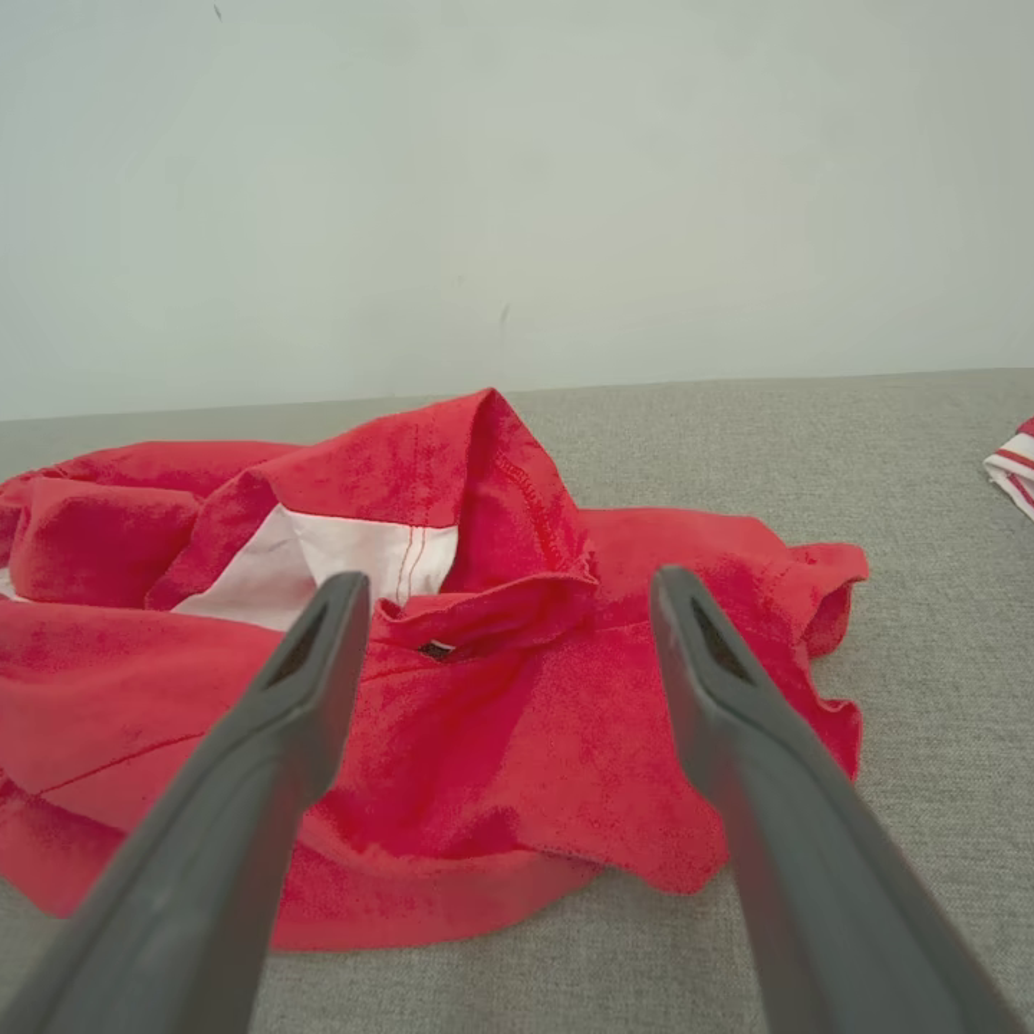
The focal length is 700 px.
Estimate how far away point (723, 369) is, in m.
0.615
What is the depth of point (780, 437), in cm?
36.2
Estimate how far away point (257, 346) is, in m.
0.659
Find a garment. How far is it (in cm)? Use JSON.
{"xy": [418, 677], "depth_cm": 18.9}
